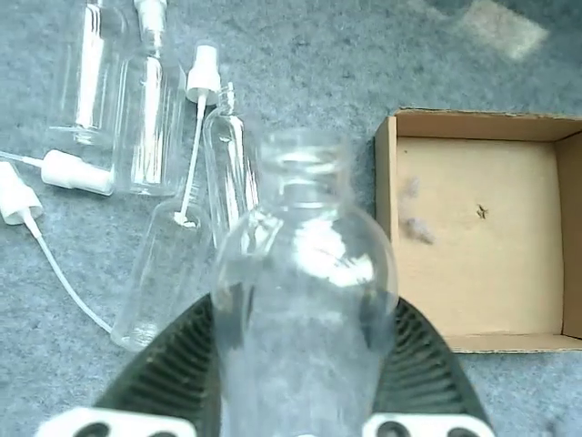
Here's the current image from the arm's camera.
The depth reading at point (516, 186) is 31 cm.
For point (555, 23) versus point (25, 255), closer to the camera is point (25, 255).
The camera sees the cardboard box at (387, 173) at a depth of 27 cm.
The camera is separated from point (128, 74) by 29 cm.
